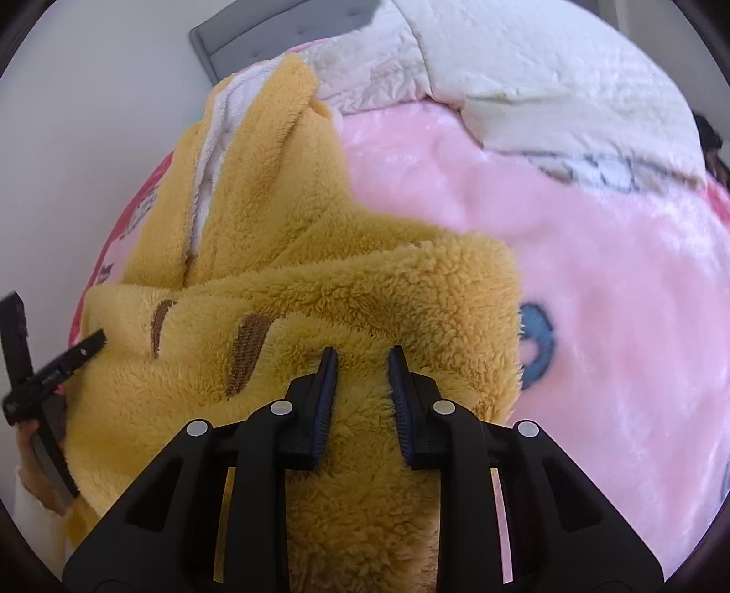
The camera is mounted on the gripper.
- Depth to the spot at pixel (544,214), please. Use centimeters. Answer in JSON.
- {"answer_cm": 16.6}
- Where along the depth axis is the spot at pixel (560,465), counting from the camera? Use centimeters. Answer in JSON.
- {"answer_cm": 4.7}
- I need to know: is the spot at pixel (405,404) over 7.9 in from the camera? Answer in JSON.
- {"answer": false}
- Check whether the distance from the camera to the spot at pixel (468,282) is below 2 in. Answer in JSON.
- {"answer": false}
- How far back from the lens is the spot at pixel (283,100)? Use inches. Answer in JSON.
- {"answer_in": 8.6}
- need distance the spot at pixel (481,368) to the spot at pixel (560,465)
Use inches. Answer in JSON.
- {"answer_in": 2.0}
